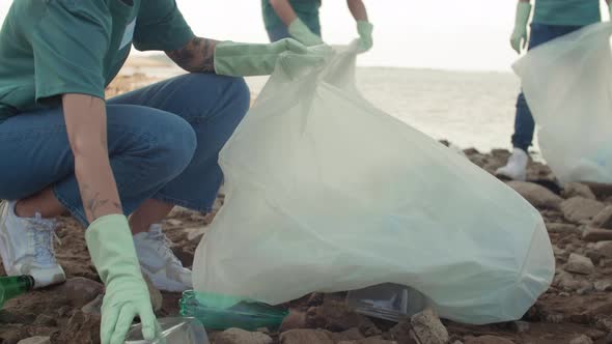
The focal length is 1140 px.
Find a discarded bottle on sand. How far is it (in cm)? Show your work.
Pixel: (230, 312)
Edge pixels: (181, 304), (282, 319)
Apparent size = √((282 − 181)² + (319 − 304)²) = 102 px
Physical size ≈ 23.2 cm
Depth = focal length × physical size / apparent size = 1140 × 23.2 / 102 = 259.3 cm
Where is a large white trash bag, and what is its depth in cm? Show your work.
Pixel: (364, 207)
Edge pixels: (221, 164), (554, 266)
Apparent size = √((554 − 221)² + (266 − 164)²) = 348 px
Physical size ≈ 78.9 cm
Depth = focal length × physical size / apparent size = 1140 × 78.9 / 348 = 258.5 cm
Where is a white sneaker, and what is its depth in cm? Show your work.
Pixel: (161, 261)
Edge pixels: (142, 232), (181, 290)
Apparent size = √((181 − 142)² + (290 − 232)²) = 70 px
Physical size ≈ 17.7 cm
Depth = focal length × physical size / apparent size = 1140 × 17.7 / 70 = 288.3 cm
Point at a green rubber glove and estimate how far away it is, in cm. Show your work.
Pixel: (258, 57)
Edge pixels: (215, 60), (324, 56)
Apparent size = √((324 − 215)² + (60 − 56)²) = 109 px
Physical size ≈ 27.2 cm
Depth = focal length × physical size / apparent size = 1140 × 27.2 / 109 = 284.5 cm
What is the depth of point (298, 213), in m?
2.533
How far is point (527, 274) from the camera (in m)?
2.589
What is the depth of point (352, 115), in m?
2.686
